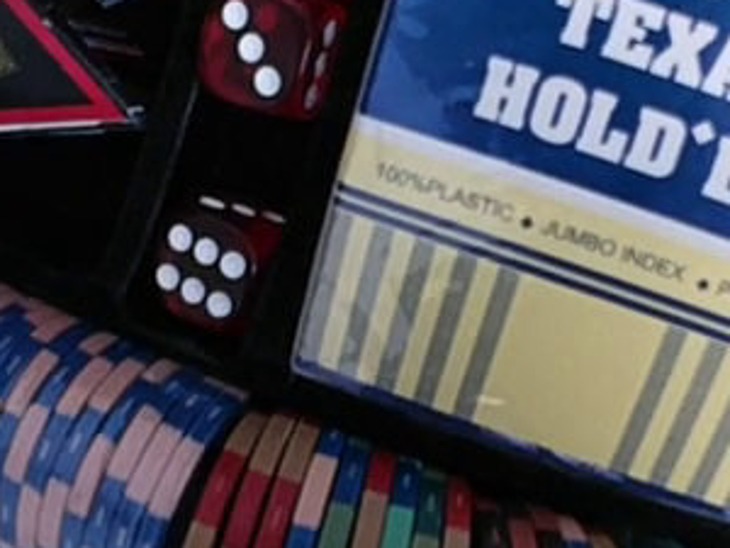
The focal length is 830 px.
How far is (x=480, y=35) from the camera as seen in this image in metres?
0.087

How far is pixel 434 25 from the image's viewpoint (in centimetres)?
8.9

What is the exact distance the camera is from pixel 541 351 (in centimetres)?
9.5

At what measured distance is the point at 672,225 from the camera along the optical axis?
8.6 centimetres

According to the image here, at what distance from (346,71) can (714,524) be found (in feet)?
0.238

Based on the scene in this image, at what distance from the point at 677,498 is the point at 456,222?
4.4cm

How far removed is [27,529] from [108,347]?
27mm

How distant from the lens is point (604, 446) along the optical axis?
9.6cm

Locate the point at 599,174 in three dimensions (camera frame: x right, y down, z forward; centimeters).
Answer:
(2.5, -1.1, 8.7)

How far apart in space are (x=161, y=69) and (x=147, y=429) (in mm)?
50

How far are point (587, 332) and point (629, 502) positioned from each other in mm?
24

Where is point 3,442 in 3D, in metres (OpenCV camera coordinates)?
(-0.048, 0.022, 0.101)

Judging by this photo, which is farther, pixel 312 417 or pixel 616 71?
pixel 312 417

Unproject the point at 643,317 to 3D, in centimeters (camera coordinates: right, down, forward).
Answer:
(3.1, 0.5, 9.0)

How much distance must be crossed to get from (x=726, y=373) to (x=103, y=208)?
0.088m

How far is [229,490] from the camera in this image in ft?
0.319

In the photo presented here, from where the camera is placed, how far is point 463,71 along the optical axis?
89 millimetres

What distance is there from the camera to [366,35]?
0.095 meters

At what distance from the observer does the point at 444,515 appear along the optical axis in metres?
0.098

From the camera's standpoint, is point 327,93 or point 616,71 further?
point 327,93
